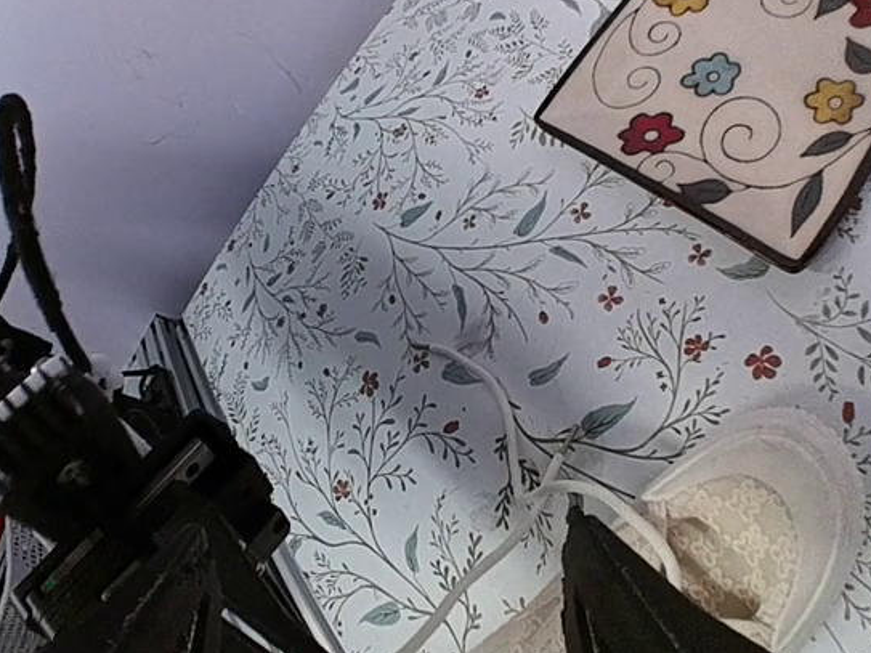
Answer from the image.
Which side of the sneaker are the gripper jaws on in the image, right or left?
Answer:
Left.
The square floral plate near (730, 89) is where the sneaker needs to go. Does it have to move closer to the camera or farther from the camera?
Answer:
Farther.
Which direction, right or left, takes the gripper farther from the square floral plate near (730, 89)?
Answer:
Left.
